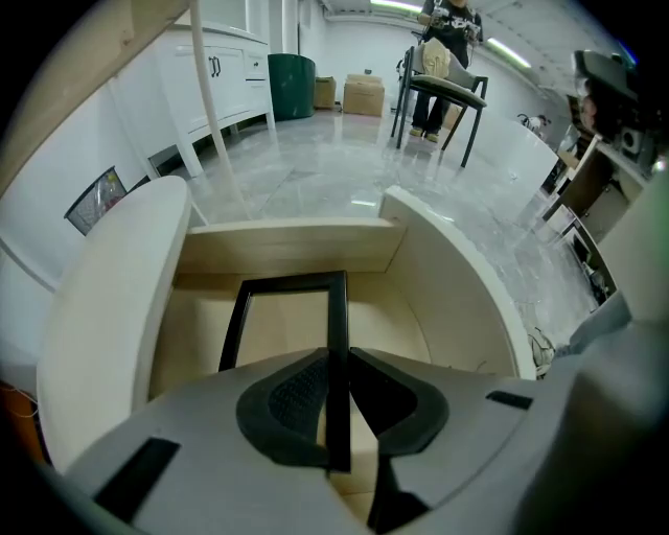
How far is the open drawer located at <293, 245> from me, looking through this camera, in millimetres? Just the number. 130
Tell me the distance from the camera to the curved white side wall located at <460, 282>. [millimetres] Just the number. 93
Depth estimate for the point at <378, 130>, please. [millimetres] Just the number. 1063
